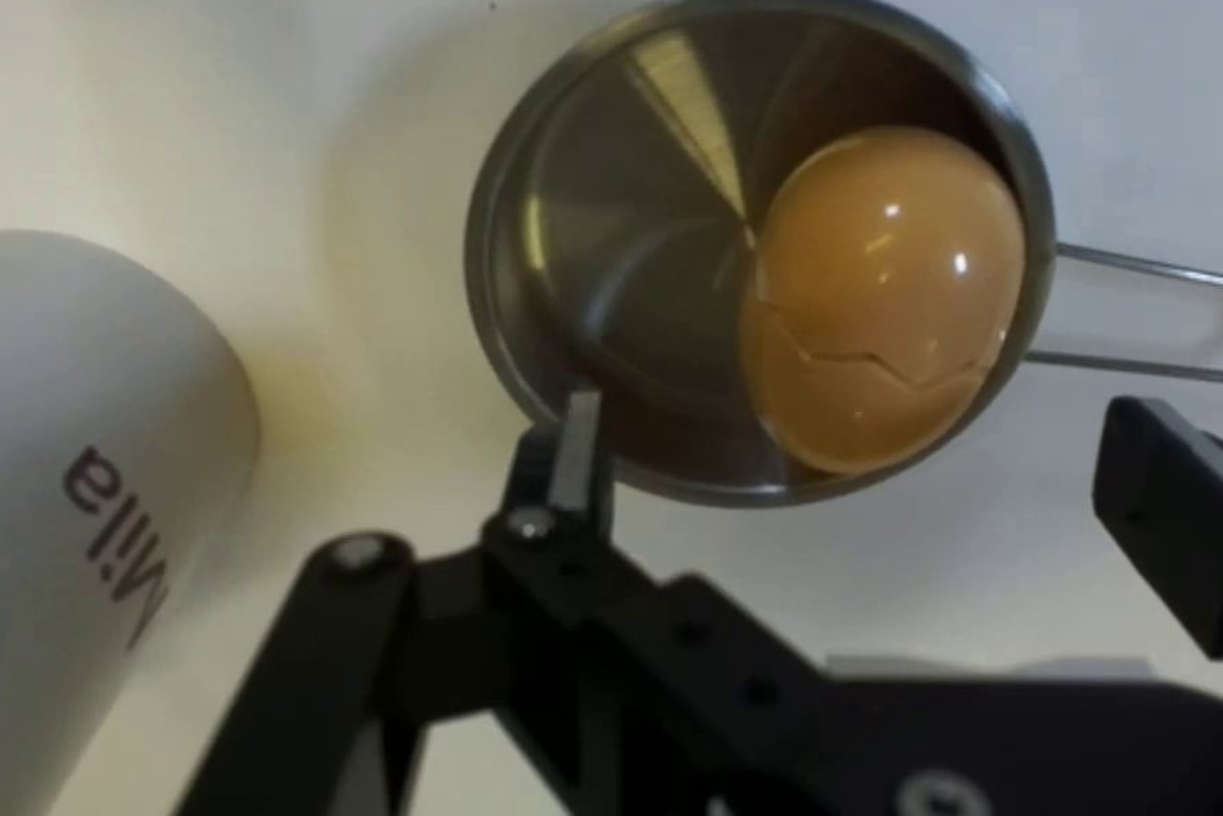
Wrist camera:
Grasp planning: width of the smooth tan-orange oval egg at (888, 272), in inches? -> 1.6in
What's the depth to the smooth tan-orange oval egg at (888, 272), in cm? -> 15.1cm
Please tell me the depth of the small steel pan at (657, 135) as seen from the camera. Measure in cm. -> 17.4cm
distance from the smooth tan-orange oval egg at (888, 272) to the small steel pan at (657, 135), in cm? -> 4.9cm
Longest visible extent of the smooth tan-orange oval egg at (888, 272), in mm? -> 57mm
